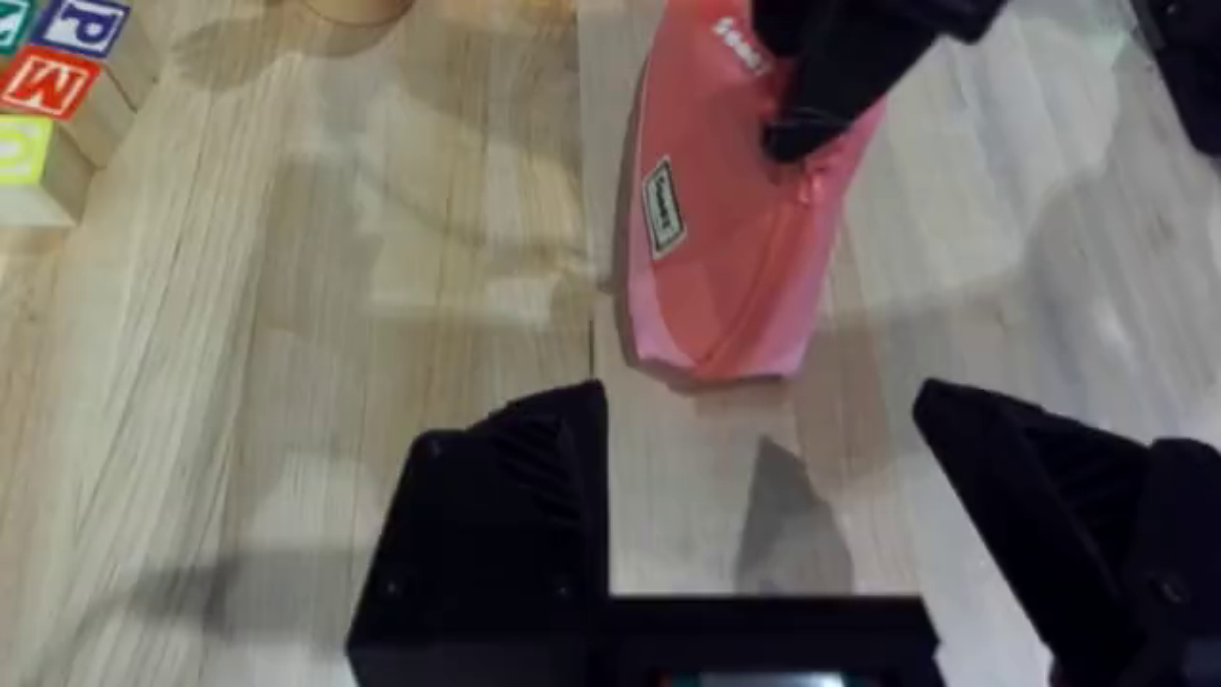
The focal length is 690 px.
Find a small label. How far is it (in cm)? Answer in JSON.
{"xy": [664, 207], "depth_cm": 27.8}
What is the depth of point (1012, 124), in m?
0.404
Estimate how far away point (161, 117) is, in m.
0.305
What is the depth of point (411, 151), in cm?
32.2
